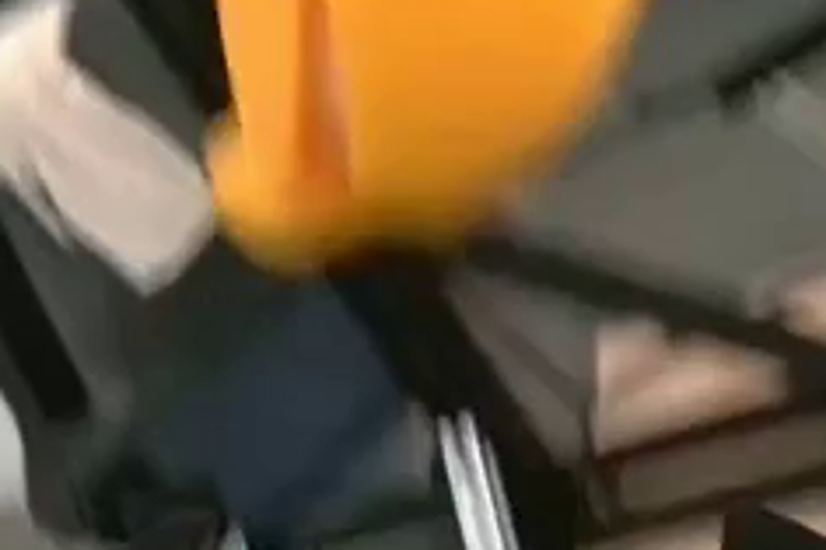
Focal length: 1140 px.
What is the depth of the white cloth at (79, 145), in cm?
172.2
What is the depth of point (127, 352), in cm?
181.3
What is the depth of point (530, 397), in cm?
59.0
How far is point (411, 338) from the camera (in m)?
0.54
